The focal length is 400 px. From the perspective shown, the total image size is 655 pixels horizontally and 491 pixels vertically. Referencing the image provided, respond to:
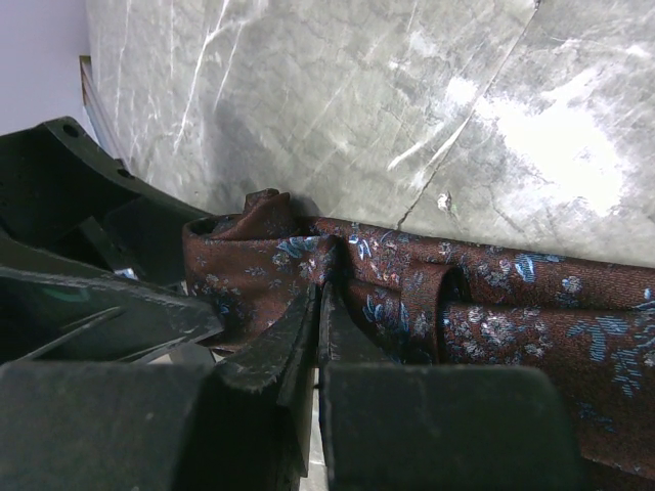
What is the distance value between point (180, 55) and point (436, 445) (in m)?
0.280

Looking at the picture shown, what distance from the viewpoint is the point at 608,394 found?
7.7cm

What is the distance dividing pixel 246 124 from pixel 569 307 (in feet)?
0.540

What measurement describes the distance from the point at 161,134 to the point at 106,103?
22.0cm

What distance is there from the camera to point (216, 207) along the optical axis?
255 mm

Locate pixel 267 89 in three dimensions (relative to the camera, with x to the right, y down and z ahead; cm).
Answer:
(-3.0, -6.8, 17.7)

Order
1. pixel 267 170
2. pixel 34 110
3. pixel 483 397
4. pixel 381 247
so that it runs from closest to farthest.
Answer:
pixel 483 397 → pixel 381 247 → pixel 267 170 → pixel 34 110

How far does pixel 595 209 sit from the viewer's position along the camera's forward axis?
0.273 ft

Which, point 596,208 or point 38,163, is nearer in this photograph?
point 596,208

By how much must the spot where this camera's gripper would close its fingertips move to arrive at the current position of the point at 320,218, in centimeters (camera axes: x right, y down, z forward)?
(0.0, -2.8, 1.1)

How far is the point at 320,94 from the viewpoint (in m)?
0.148

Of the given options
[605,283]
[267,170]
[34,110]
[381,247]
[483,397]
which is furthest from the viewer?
[34,110]

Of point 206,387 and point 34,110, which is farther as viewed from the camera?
point 34,110

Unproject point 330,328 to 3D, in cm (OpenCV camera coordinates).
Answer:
(-0.1, 2.1, 9.8)

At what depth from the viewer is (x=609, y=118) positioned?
0.078 meters

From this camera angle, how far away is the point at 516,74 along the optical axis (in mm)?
90

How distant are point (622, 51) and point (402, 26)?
0.058m

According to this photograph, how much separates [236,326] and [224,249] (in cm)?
3.2

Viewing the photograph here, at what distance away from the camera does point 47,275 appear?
0.456 ft

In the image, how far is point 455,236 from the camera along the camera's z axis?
0.113 metres

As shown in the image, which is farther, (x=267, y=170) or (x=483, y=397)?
(x=267, y=170)

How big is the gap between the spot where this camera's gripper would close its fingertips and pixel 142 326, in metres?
0.068

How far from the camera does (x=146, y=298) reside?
0.146m

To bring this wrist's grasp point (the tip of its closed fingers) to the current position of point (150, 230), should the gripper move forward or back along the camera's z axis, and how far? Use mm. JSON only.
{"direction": "forward", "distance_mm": 58}

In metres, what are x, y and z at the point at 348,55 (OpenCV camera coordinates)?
(0.004, -0.062, 0.132)

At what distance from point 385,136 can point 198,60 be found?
160 mm

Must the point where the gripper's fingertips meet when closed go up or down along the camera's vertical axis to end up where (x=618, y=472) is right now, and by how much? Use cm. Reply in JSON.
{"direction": "down", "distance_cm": 3.0}
